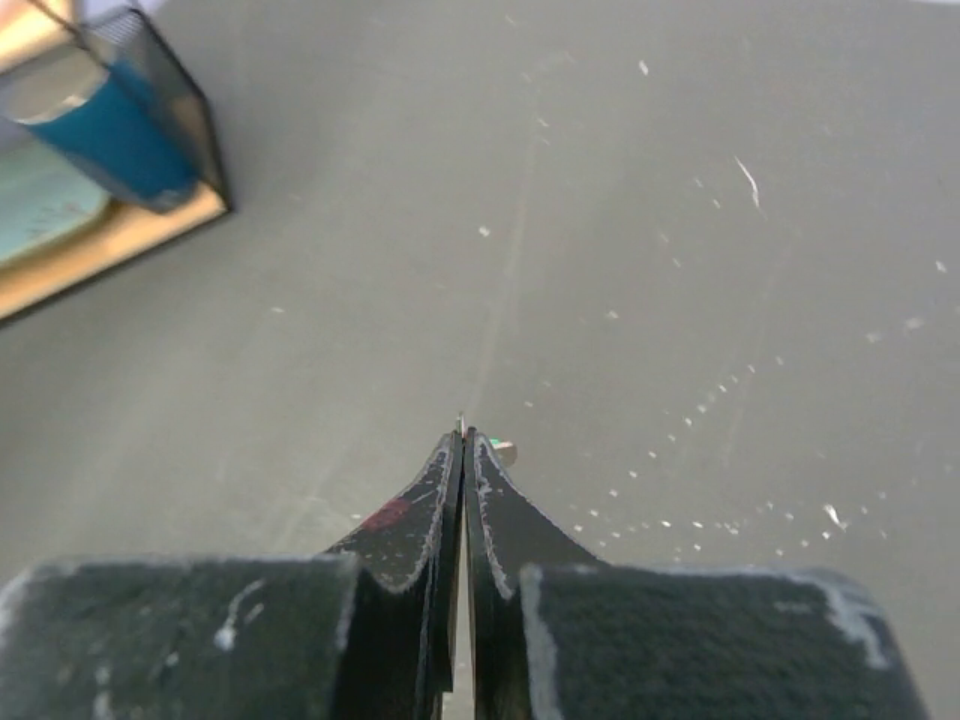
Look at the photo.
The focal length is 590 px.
The blue cup located at (x=87, y=111) is at a depth of 377mm.
For the blue cup located at (x=87, y=111), the width is 78mm.
